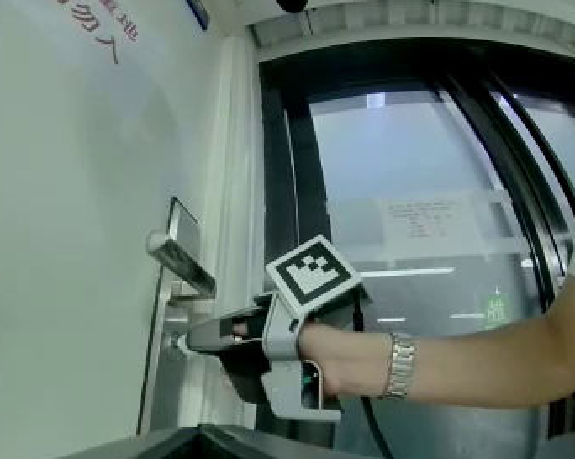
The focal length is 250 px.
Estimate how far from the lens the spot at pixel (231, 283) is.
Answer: I'd estimate 0.409 m.
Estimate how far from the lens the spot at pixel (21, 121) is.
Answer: I'd estimate 0.129 m.
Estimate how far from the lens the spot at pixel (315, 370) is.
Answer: I'd estimate 0.206 m.
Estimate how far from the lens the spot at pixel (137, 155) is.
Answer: I'd estimate 0.273 m.
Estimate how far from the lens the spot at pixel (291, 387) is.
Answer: I'd estimate 0.189 m.
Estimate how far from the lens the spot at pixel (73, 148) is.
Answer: I'd estimate 0.179 m.
